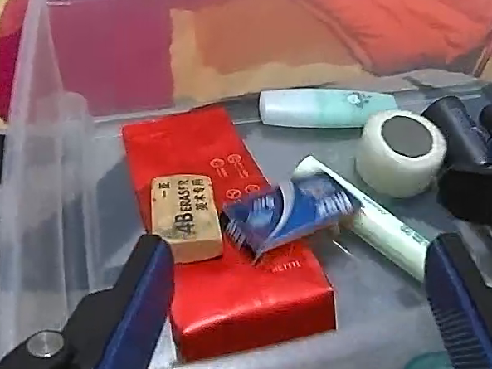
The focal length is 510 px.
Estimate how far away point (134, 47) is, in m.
0.220
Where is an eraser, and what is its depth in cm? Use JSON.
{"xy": [188, 215], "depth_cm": 17.6}
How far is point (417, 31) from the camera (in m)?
0.267
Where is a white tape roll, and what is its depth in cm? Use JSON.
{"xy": [401, 152], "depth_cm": 23.4}
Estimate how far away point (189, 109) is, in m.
0.257
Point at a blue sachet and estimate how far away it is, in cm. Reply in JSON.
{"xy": [288, 215], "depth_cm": 18.5}
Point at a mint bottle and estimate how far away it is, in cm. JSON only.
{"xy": [326, 107], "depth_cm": 25.4}
